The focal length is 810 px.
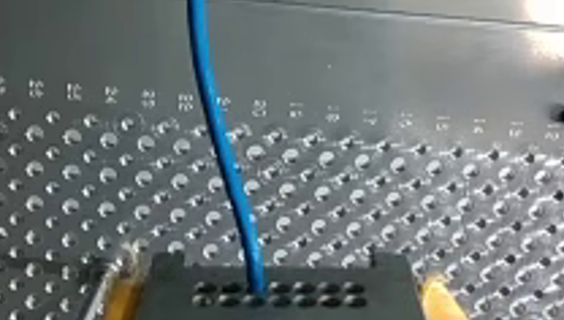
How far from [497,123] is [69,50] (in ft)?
0.762

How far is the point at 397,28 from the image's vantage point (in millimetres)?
431

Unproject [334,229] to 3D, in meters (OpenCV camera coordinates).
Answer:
(0.030, 0.039, 0.460)

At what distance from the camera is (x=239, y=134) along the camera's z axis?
0.445 meters

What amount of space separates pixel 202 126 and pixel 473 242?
0.167m

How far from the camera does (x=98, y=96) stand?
1.434ft

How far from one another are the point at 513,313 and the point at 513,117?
118 mm

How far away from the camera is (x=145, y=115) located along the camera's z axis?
1.444 ft

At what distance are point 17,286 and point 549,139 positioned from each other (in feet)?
1.019

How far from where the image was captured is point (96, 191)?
45.1cm

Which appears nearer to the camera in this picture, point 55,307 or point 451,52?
point 451,52

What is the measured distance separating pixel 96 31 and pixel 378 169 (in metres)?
0.168

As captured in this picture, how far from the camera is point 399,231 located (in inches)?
18.18

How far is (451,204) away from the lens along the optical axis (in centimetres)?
45.8

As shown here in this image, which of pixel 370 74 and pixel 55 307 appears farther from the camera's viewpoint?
pixel 55 307

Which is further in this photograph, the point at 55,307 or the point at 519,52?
the point at 55,307

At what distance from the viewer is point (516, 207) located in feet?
1.508

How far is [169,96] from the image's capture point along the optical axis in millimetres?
438

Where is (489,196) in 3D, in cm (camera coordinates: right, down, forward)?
(11.6, 2.1, 45.7)

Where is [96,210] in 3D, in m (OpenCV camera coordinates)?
(-0.104, 0.028, 0.454)

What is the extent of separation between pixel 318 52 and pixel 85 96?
12.7 cm
